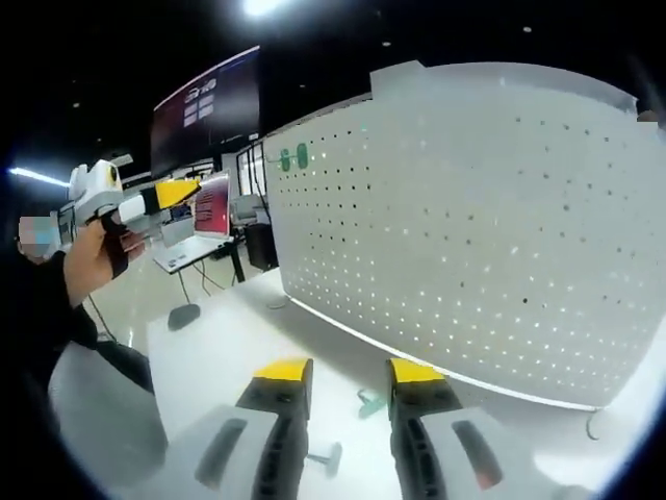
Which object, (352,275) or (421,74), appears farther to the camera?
(421,74)

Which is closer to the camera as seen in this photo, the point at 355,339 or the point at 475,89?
the point at 475,89

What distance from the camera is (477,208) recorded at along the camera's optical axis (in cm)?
18.8

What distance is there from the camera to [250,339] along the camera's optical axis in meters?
0.383

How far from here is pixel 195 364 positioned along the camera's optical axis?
0.302 metres

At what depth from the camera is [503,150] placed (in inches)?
5.87

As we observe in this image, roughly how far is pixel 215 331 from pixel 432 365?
42.7 centimetres

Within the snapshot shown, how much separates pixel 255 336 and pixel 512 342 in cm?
42.8

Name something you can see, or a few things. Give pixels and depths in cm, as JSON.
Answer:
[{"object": "white tabletop", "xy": [223, 333], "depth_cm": 39.4}, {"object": "white perforated pegboard panel", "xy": [489, 229], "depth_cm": 18.5}]

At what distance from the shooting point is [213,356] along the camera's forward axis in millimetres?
327

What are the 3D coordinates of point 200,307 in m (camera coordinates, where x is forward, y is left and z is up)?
(0.487, 0.389, -0.140)

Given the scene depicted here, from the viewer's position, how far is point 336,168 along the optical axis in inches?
11.55

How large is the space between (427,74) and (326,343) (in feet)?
10.178

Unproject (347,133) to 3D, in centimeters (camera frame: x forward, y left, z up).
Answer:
(26.2, -0.2, 16.2)

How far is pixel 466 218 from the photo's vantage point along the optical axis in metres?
0.199

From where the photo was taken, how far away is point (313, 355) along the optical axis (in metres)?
0.342

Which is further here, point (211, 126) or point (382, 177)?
point (211, 126)

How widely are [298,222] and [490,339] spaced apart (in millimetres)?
359
